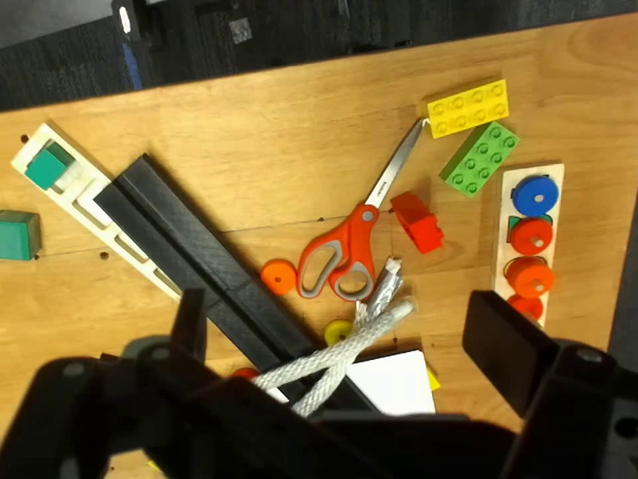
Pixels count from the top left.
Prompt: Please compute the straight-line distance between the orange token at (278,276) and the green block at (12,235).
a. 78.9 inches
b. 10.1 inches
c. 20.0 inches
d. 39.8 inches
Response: b

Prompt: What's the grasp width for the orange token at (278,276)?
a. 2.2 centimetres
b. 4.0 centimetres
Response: b

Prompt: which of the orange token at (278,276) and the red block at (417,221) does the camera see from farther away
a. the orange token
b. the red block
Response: a

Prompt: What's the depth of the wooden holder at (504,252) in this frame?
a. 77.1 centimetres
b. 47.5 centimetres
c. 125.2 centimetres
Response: b

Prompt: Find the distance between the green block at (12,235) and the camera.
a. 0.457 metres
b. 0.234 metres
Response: a

